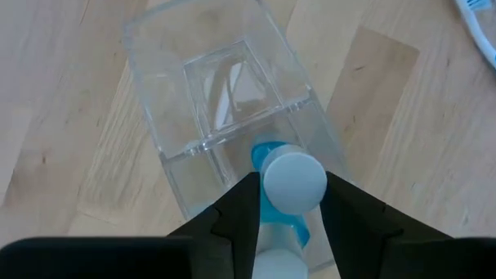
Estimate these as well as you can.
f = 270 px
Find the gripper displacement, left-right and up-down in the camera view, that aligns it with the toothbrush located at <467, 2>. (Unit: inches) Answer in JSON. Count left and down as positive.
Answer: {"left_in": -5.0, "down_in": -3.1}
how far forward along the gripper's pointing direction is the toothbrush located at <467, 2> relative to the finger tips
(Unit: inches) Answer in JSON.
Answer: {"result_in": 3.9}
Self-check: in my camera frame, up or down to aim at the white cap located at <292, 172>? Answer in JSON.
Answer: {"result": "up"}
